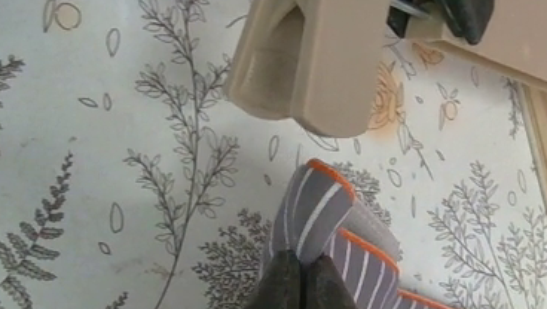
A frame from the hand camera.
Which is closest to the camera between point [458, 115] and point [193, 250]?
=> Point [193, 250]
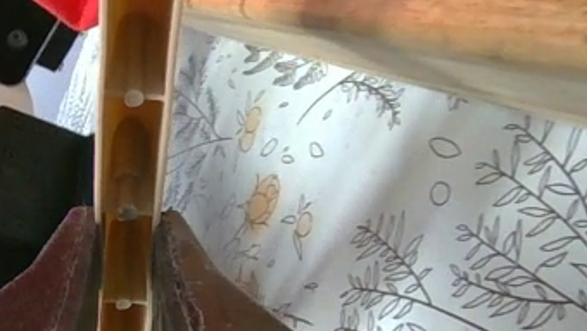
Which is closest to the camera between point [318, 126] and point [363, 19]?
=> Point [363, 19]
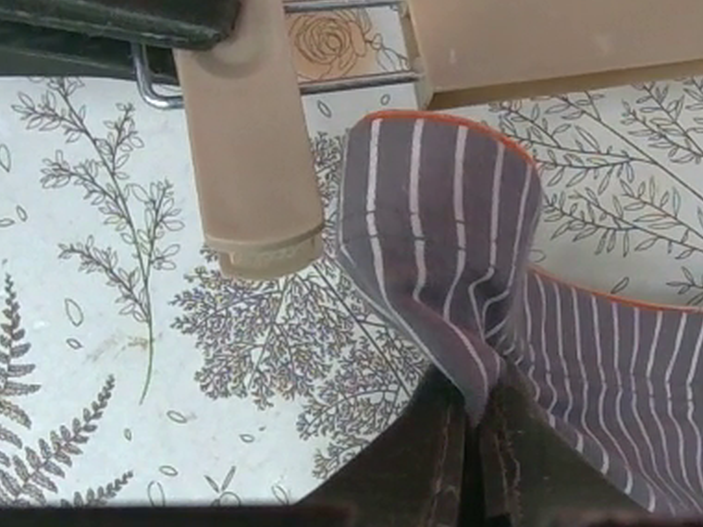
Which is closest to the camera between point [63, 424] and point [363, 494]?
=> Point [363, 494]
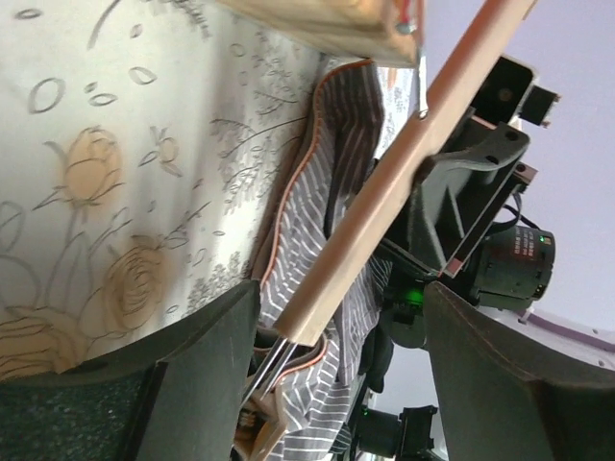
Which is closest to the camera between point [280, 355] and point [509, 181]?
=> Point [280, 355]
